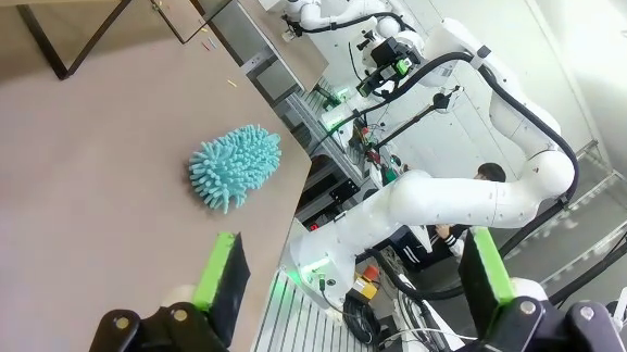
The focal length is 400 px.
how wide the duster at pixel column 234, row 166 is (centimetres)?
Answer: 11.5 centimetres.
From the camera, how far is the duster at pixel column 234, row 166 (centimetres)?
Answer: 60.6 centimetres.
